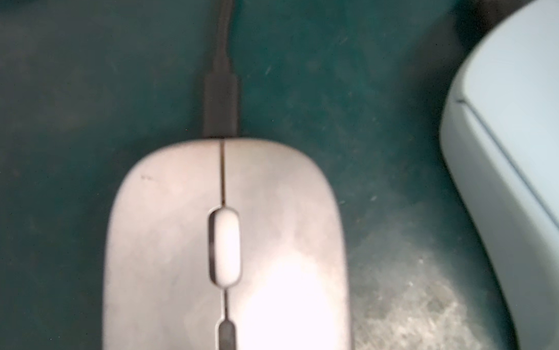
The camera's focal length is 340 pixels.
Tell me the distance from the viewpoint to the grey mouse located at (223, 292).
Approximately 72 mm
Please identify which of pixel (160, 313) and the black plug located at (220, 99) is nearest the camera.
Pixel (160, 313)
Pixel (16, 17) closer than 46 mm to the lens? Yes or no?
No
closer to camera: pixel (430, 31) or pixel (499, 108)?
Pixel (499, 108)
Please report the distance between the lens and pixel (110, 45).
Approximately 96 mm
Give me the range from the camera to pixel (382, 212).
Approximately 99 mm
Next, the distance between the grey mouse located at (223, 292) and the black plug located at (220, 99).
Approximately 47 mm
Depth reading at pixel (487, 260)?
Approximately 101 mm
